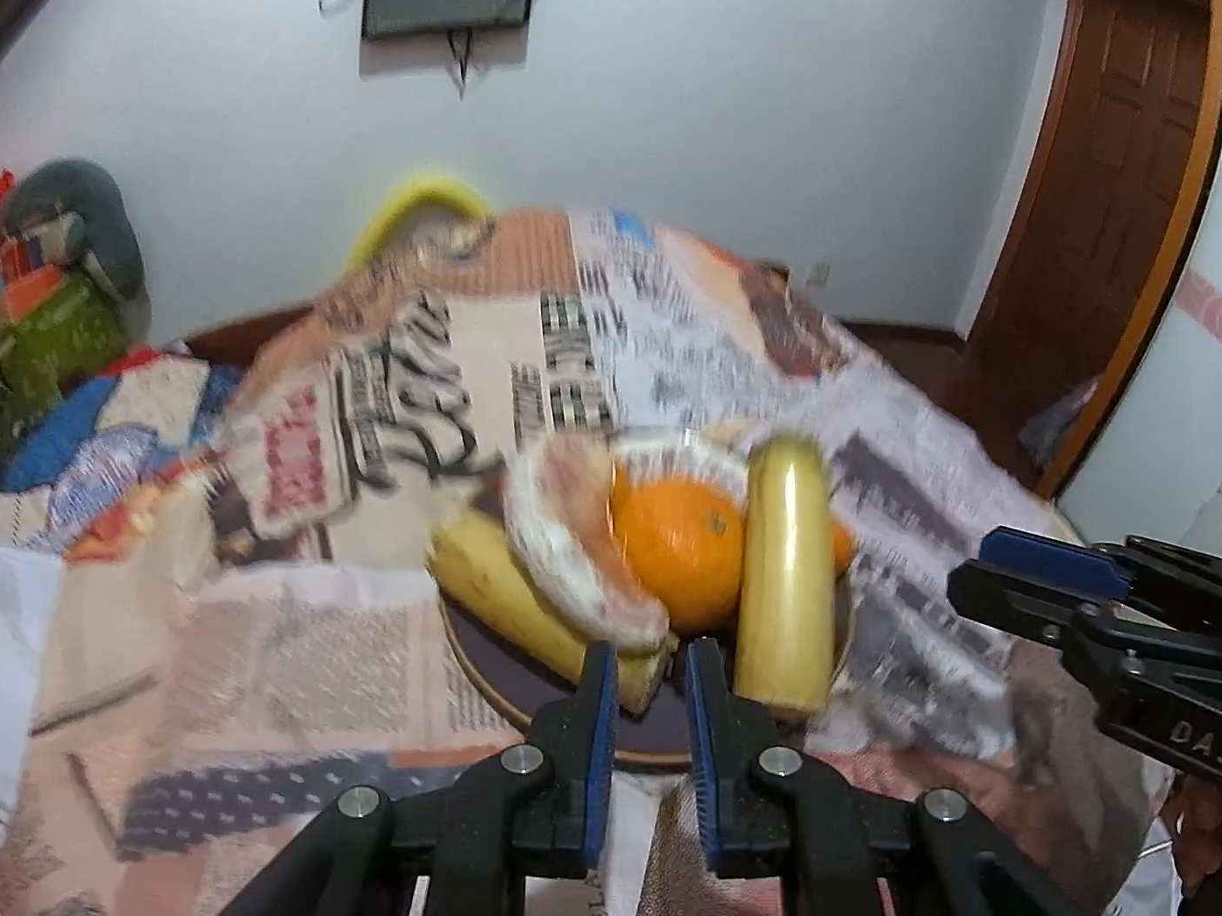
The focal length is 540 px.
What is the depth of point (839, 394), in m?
0.426
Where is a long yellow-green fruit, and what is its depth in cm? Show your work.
Location: (785, 598)
Edge pixels: (743, 575), (833, 579)
Apparent size = sqrt((833 - 743)^2 + (579 - 575)^2) = 90 px
Actual size ≈ 3.4 cm
Depth = focal length * actual size / apparent size = 540 * 3.4 / 90 = 20.4 cm
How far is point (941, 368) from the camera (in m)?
1.912
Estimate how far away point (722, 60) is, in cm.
105.2
